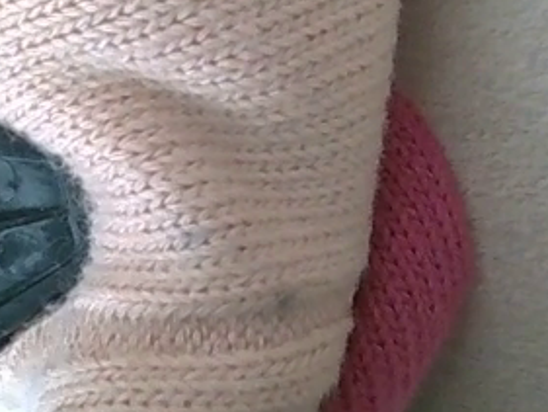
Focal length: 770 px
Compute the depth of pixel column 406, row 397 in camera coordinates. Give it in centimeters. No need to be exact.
It's 8 centimeters away.
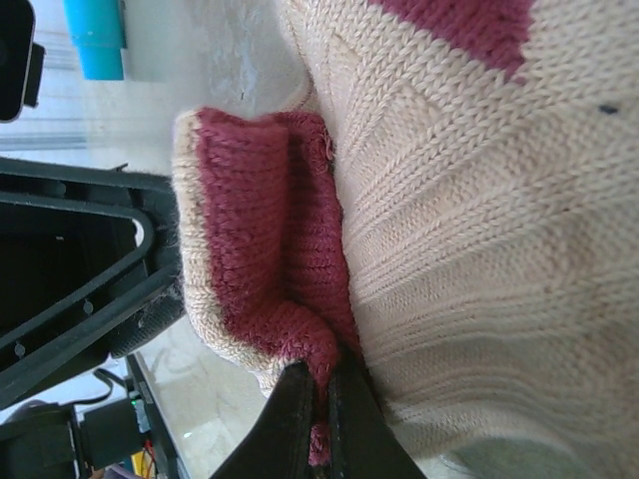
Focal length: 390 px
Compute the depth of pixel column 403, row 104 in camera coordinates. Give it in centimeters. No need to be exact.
It's 6 centimeters away.
